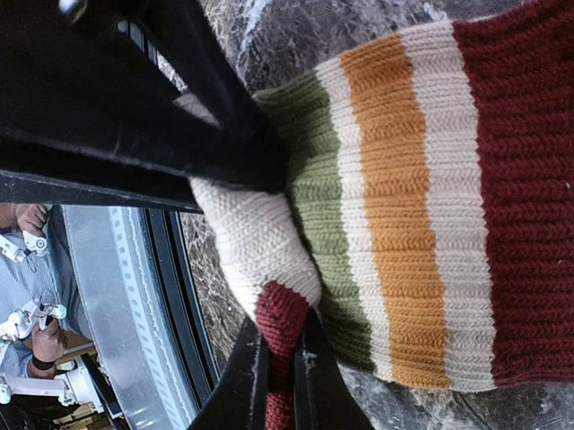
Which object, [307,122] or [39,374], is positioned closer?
[307,122]

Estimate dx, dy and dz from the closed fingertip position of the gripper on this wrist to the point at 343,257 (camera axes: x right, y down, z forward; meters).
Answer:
(0.015, -0.020, -0.007)

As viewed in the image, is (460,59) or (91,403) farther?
(91,403)

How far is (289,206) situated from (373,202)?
23mm

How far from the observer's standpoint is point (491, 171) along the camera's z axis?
0.049m

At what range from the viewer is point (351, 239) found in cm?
7.2

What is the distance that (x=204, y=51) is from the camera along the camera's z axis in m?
0.062

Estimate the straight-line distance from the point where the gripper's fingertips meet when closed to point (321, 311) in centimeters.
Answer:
1.2

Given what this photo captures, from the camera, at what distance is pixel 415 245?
0.061 m

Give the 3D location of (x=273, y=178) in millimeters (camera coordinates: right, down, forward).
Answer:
(-1, -9, 78)

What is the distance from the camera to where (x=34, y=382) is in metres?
0.656

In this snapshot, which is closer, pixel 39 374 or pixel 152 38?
pixel 152 38

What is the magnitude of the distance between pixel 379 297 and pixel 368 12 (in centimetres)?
7.5

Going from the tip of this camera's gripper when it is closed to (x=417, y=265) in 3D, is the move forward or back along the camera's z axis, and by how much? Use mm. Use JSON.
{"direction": "back", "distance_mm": 19}

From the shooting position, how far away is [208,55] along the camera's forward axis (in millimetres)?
63

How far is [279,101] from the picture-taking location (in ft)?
0.274

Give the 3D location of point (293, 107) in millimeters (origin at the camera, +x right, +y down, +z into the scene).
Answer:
(4, -30, 80)

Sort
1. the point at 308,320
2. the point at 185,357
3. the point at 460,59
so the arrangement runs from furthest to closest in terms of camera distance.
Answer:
1. the point at 185,357
2. the point at 308,320
3. the point at 460,59

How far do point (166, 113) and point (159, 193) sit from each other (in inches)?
0.92

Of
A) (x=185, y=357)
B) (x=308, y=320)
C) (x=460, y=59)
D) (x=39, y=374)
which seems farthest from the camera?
(x=39, y=374)

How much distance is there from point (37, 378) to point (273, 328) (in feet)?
3.545

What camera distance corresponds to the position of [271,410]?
2.65 inches

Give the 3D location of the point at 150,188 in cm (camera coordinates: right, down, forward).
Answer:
(-2.9, -0.6, 6.5)

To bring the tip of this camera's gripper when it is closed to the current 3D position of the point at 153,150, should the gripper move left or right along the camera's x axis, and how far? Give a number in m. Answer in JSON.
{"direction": "left", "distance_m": 0.022}

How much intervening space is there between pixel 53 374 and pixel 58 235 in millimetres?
443

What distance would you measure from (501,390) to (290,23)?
12.4 cm

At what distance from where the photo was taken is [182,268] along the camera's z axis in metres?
0.160
